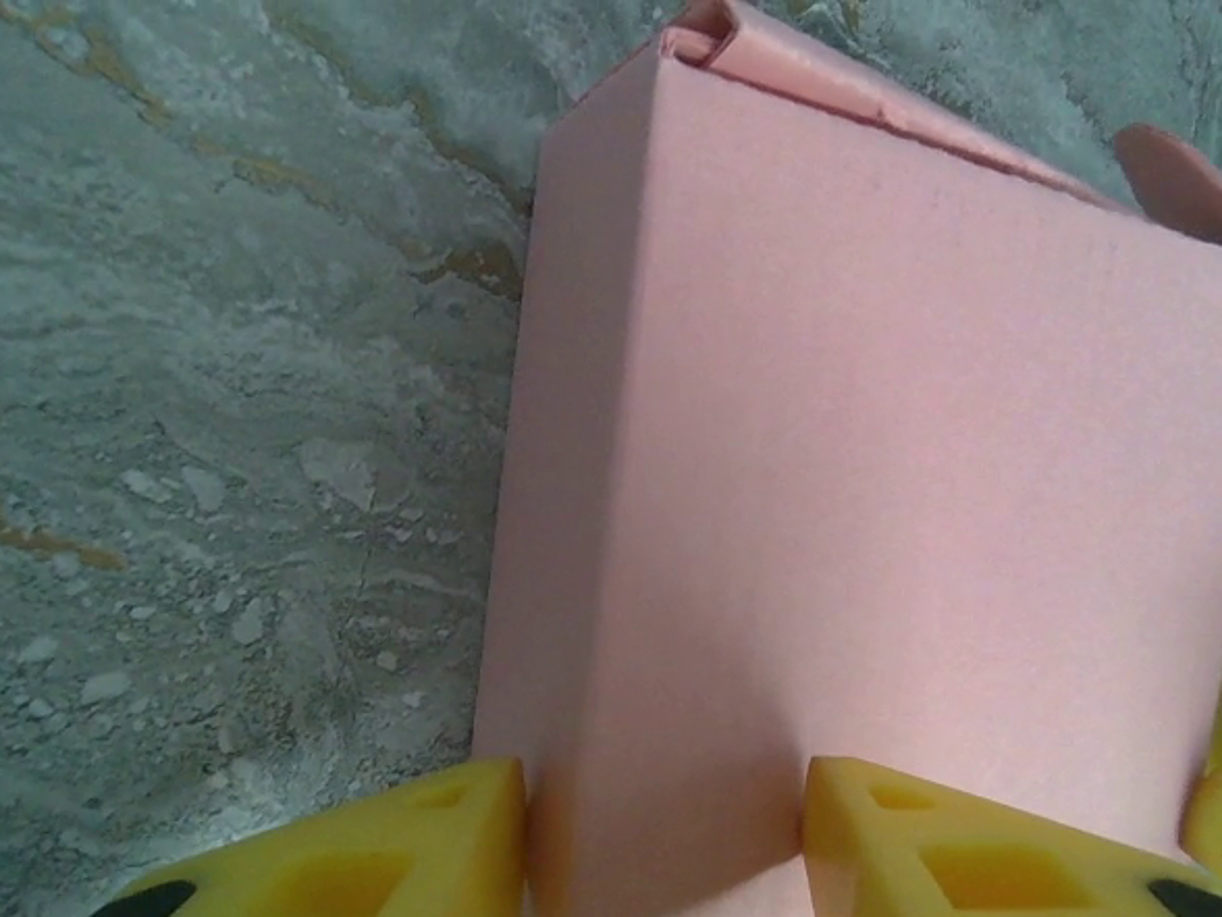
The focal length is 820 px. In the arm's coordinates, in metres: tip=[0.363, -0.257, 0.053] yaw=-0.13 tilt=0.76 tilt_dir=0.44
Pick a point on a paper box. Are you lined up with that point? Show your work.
Paper box: pixel (886, 418)
Where the gripper would land if lowered vertically: (665, 805)
Error right in the image ≈ 0.022 m
Error up in the image ≈ 0.043 m
Image right, in the arm's axes = (cos(yaw), sin(yaw)) = (cos(-0.13), sin(-0.13)) = (0.992, -0.130)
Image up, in the arm's axes = (-sin(yaw), cos(yaw)) = (0.130, 0.992)
Move = error right × image right + error up × image up = 0.022 × (0.992, -0.130) + 0.043 × (0.130, 0.992) = (0.027, 0.040) m
New position = tip + move = (0.363, -0.257) + (0.027, 0.040) = (0.390, -0.217) m
Distance to move = √(0.027² + 0.040²) = 0.048 m
Lined up (within 0.02 m)? 0.048 ≥ 0.02, so no
